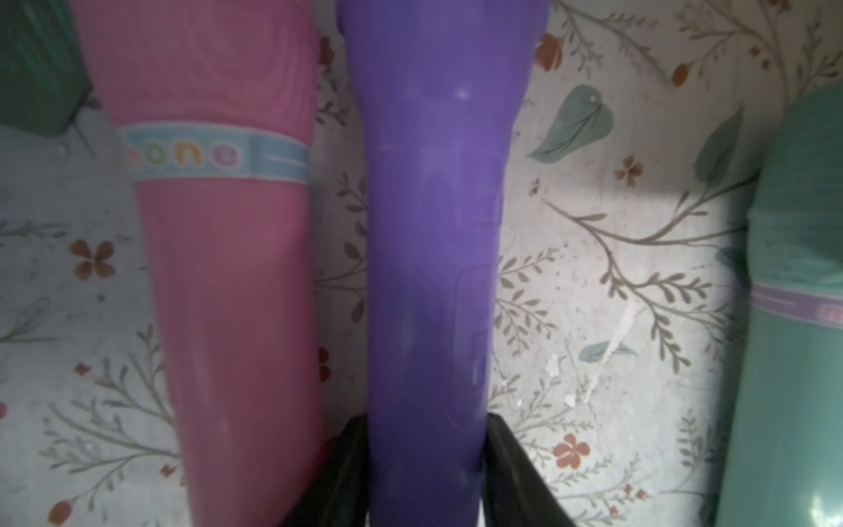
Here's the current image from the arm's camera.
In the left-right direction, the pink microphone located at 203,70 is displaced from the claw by 0.039 m to the left.
